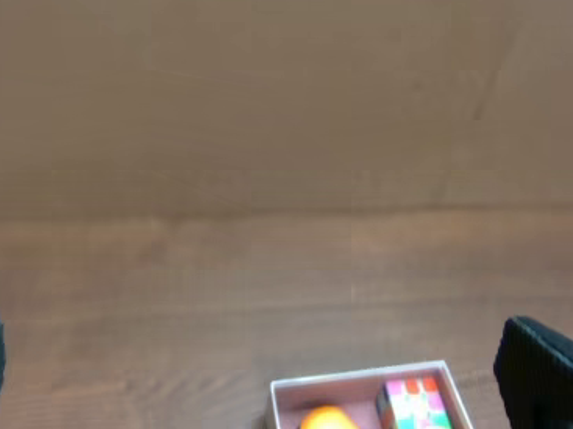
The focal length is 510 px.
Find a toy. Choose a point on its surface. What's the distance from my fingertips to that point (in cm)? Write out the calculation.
Where the fingertips would meet: pixel (247, 332), depth ≈ 9.5 cm
Toy: pixel (409, 401), depth ≈ 54.3 cm
Forward = object depth - fingertip depth = 54.3 - 9.5 = 44.8 cm
Right of the fingertips ≈ 17.0 cm
Down from the fingertips ≈ 23.4 cm
Straight-line distance = √(forward² + right² + down²) = √(44.8² + 17.0² + 23.4²) = 53.3 cm
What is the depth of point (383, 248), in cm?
76.2
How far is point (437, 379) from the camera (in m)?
0.55
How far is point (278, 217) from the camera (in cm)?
79.6
